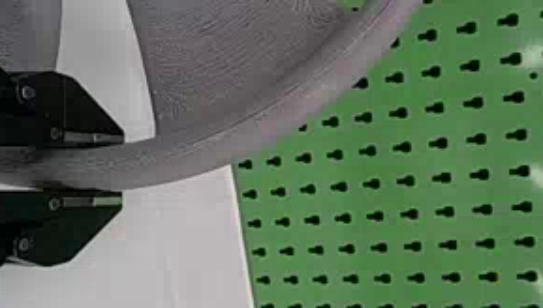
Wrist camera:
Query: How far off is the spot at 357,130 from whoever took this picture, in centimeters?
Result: about 59.8 centimeters
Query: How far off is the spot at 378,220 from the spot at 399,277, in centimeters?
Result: about 9.2 centimeters
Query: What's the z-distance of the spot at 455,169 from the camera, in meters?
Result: about 0.558 meters
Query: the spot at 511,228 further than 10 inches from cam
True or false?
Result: true
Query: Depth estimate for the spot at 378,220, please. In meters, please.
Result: about 0.606 meters
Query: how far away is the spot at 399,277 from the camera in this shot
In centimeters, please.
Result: about 60.2 centimeters
